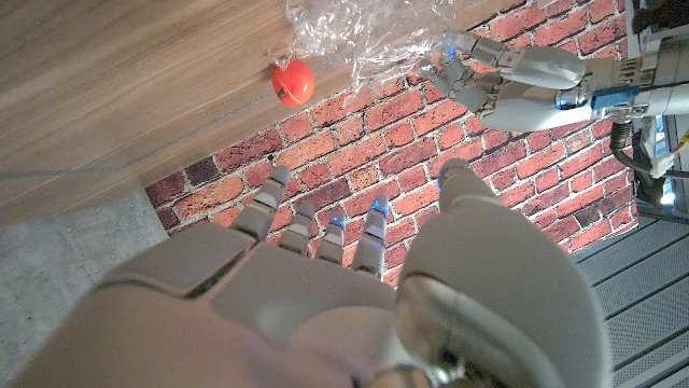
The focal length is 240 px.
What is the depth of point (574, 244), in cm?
92.0
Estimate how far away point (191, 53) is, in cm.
22.5
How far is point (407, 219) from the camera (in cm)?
79.0
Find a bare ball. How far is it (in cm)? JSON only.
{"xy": [291, 80], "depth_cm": 32.3}
